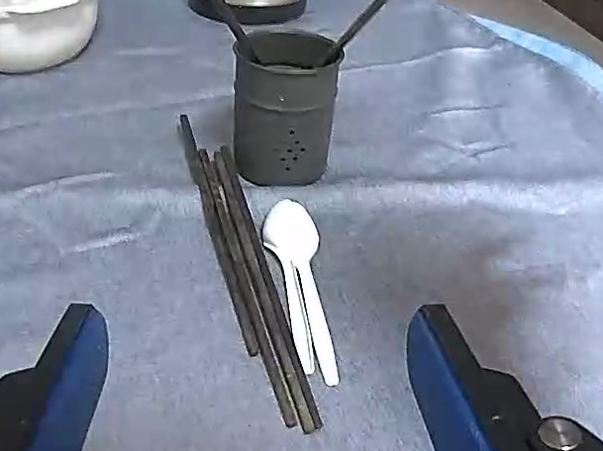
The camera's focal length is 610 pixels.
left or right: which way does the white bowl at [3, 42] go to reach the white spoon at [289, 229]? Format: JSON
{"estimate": "right"}
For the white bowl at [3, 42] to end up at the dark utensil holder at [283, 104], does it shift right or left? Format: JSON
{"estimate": "right"}
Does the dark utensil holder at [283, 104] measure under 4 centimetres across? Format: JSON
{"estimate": false}
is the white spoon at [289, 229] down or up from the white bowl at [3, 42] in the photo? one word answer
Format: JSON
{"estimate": "down"}
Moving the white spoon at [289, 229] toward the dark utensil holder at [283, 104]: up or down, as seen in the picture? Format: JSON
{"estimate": "up"}
